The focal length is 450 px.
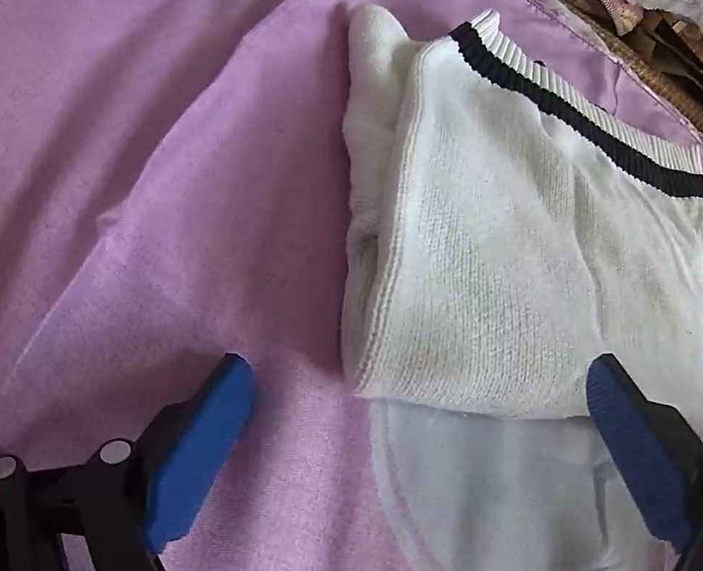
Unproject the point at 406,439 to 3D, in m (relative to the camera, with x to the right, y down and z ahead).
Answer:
(0.015, 0.045, 0.123)

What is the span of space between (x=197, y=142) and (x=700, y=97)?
0.67 m

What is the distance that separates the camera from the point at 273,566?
9.6 cm

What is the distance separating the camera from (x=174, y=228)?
12.6cm

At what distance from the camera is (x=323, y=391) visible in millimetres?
124

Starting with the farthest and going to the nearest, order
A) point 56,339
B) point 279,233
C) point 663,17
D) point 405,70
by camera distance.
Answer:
1. point 663,17
2. point 405,70
3. point 279,233
4. point 56,339

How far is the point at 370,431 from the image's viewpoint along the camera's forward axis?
4.78 inches

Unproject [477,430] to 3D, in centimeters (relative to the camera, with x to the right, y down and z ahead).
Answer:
(3.8, 4.7, 13.3)

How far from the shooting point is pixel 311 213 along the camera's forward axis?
15.1 cm

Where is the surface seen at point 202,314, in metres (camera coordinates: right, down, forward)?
(-0.042, 0.009, 0.120)

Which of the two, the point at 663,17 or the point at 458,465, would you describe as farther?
the point at 663,17

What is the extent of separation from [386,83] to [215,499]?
16.6 cm

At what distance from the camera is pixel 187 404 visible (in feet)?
0.30

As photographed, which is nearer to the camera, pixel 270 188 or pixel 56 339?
pixel 56 339

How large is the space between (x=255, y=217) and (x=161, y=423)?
0.07 m

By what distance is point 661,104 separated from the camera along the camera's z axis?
33.9 cm

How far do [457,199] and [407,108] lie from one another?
0.04 metres

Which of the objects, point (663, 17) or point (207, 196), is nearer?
point (207, 196)

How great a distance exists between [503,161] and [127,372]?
0.572ft

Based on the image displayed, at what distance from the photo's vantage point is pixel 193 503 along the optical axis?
0.08 metres

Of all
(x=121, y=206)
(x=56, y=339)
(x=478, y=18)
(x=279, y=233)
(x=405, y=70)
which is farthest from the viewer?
(x=478, y=18)

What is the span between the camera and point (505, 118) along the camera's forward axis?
209mm

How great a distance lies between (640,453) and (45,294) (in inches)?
5.61
